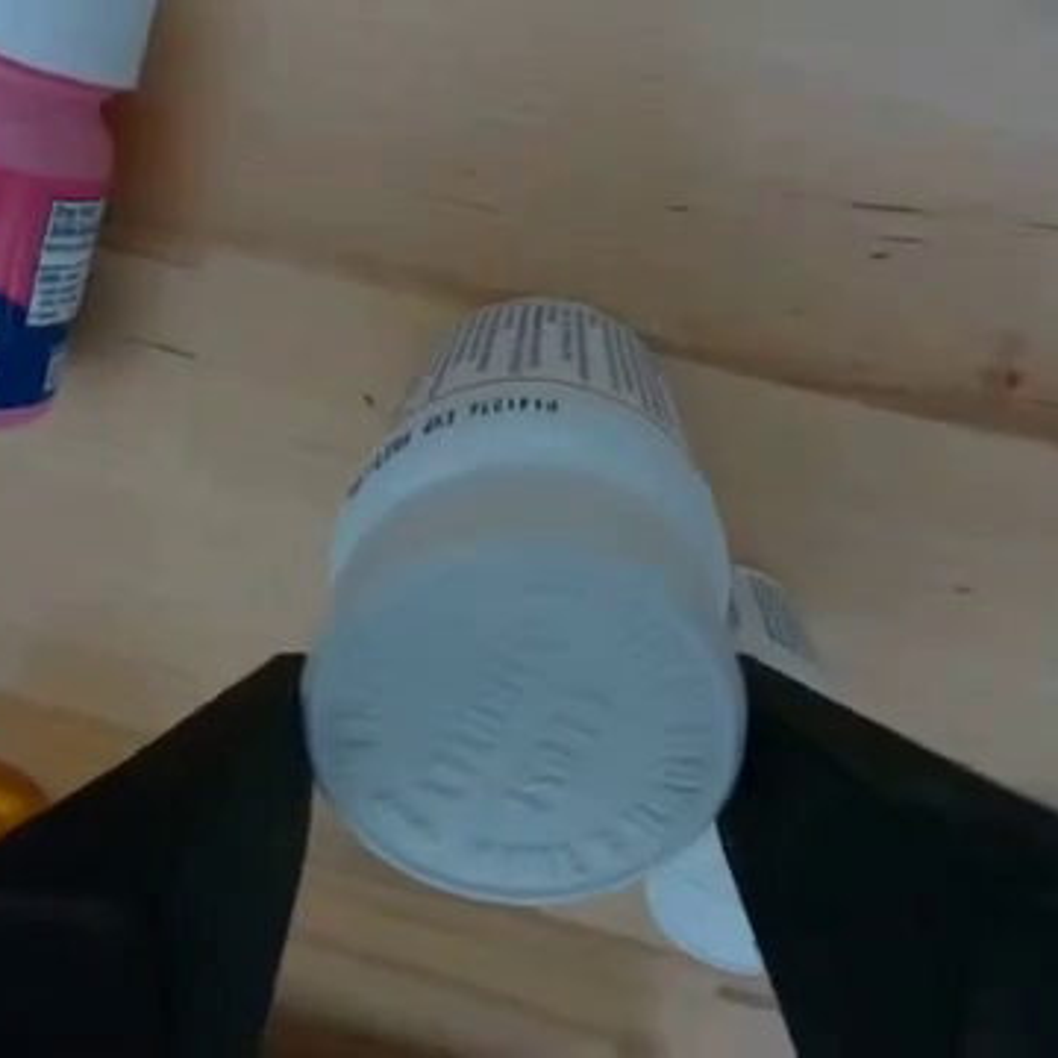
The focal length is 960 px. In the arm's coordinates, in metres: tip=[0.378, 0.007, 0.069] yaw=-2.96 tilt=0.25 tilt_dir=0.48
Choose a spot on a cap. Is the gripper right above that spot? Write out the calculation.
Cap: at (527, 724)
Where the gripper would land: (524, 704)
Offset right in the image ≈ 0.003 m
Offset up in the image ≈ 0.010 m (measured in the arm's xy plane; from this camera angle, the point appears below the landing spot)
Image right, in the arm's axes = (cos(yaw), sin(yaw)) = (cos(-2.96), sin(-2.96)) = (-0.984, -0.181)
Image up, in the arm's axes = (-sin(yaw), cos(yaw)) = (0.181, -0.984)
Move = offset right · image right + offset up · image up = 0.003 · (-0.984, -0.181) + 0.010 · (0.181, -0.984) = (-0.001, -0.010) m
Goal = tip + move = (0.378, 0.007) + (-0.001, -0.010) = (0.377, -0.003) m
Distance to move = √((-0.001)² + (-0.010)²) = 0.010 m
Lined up (within 0.02 m)? 0.010 < 0.02, so yes
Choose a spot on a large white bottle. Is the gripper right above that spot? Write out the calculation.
Large white bottle: at (518, 633)
Where the gripper would land: (524, 704)
Offset right in the image ≈ 0.001 m
Offset up in the image ≈ 0.019 m
Image right, in the arm's axes = (cos(yaw), sin(yaw)) = (cos(-2.96), sin(-2.96)) = (-0.984, -0.181)
Image up, in the arm's axes = (-sin(yaw), cos(yaw)) = (0.181, -0.984)
Move = offset right · image right + offset up · image up = 0.001 · (-0.984, -0.181) + 0.019 · (0.181, -0.984) = (0.002, -0.019) m
Goal = tip + move = (0.378, 0.007) + (0.002, -0.019) = (0.380, -0.012) m
Distance to move = √(0.002² + (-0.019)²) = 0.019 m
Lined up (within 0.02 m)? 0.019 < 0.02, so yes
